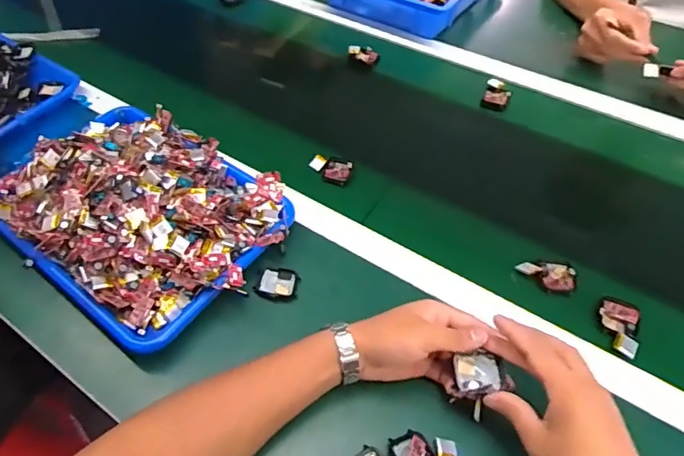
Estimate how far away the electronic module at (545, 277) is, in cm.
56.0
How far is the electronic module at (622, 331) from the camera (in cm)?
51.4
